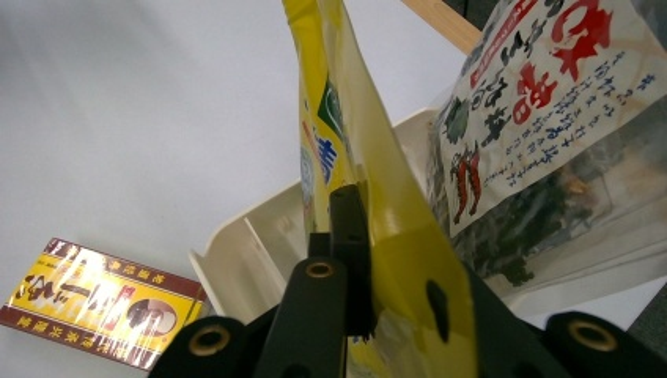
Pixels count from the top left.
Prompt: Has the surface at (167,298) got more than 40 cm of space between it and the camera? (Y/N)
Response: N

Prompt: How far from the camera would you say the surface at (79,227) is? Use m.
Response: 0.270 m

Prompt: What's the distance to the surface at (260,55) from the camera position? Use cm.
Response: 37.1 cm

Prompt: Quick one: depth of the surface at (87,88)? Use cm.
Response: 33.2 cm

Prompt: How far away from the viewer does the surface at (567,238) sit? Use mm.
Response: 122 mm

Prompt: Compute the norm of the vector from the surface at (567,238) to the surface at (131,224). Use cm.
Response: 29.0 cm

